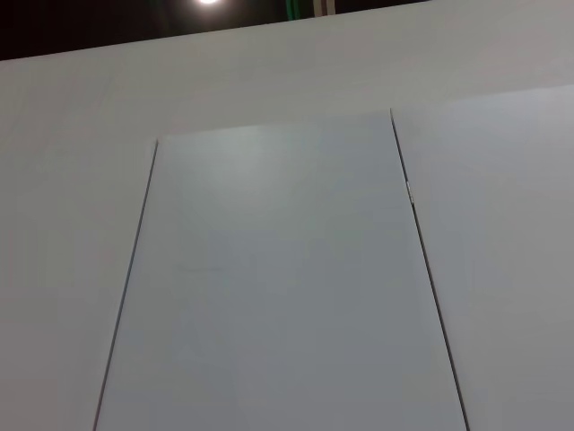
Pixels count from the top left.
| camera-to-surface at (484, 263) distance | 678 mm |
| farther object (the surface at (163, 32) | the surface at (128, 378)) | The surface at (163, 32) |
| the surface at (256, 113) depth | 953 mm |
| d(the surface at (254, 83), the surface at (484, 263)) | 552 mm |
| the surface at (339, 170) depth from viewpoint | 826 mm |
| the surface at (254, 83) depth value | 1015 mm |
